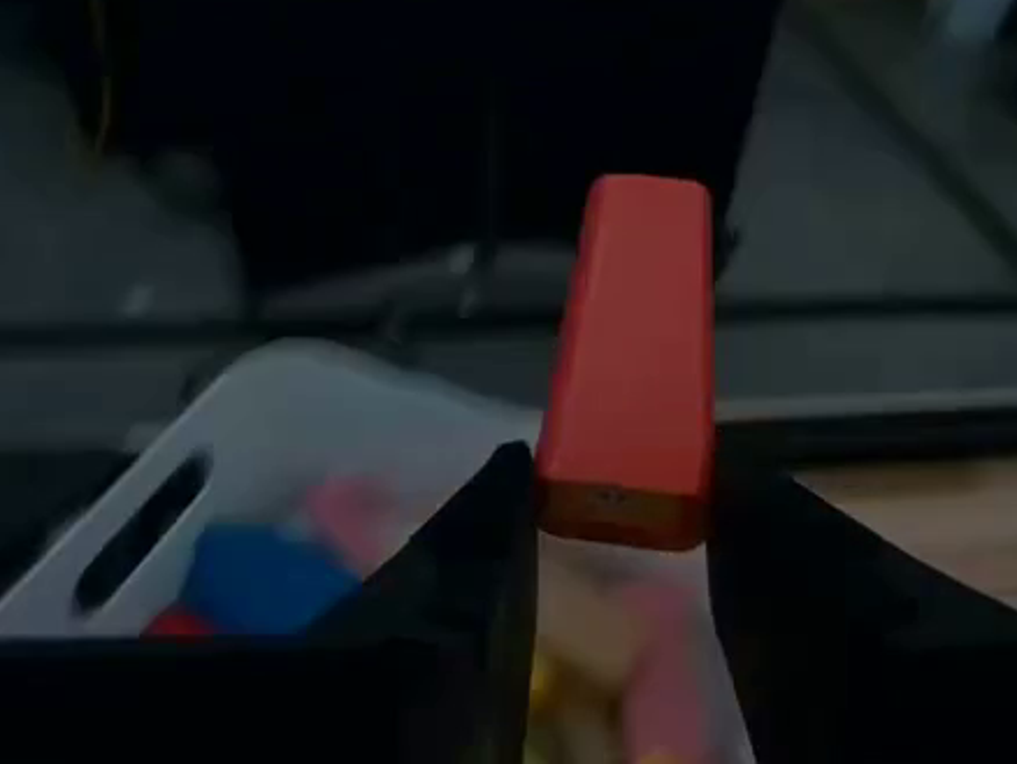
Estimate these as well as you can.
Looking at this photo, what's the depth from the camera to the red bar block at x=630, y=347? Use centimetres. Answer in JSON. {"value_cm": 11}
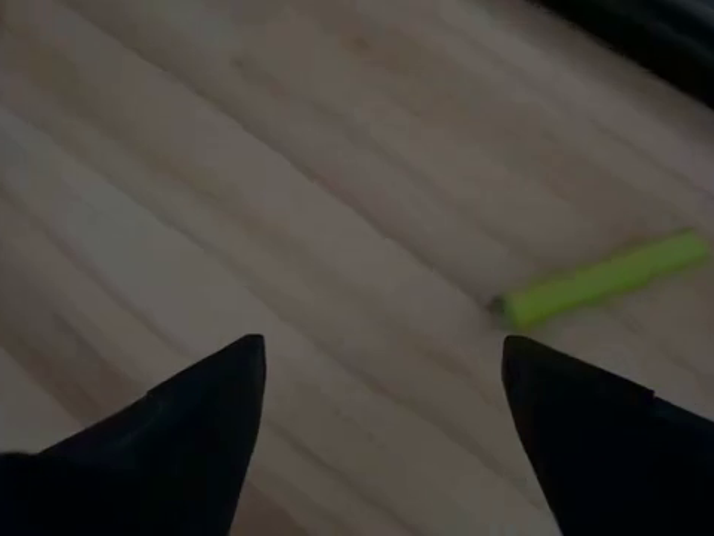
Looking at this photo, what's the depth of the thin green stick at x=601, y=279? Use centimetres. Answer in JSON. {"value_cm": 19}
